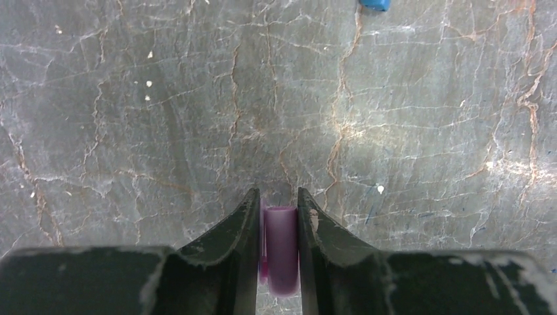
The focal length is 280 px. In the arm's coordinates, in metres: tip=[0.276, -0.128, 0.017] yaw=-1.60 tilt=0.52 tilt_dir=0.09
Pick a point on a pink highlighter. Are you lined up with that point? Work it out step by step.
Pink highlighter: at (279, 272)
Going straight down, the gripper lands at: (279, 193)
Gap right in the picture ≈ 0.003 m
Gap up in the picture ≈ -0.019 m
Picture right, in the arm's axes = (cos(yaw), sin(yaw)) = (cos(-1.60), sin(-1.60)) = (-0.029, -1.000)
Picture up, in the arm's axes = (-sin(yaw), cos(yaw)) = (1.000, -0.029)
Move = gap right × picture right + gap up × picture up = 0.003 × (-0.029, -1.000) + (-0.019) × (1.000, -0.029) = (-0.019, -0.002) m
Target = tip + move = (0.276, -0.128) + (-0.019, -0.002) = (0.257, -0.130) m
Distance to move = √((-0.019)² + (-0.002)²) = 0.019 m
Lined up (within 0.02 m)? 0.019 < 0.02, so yes
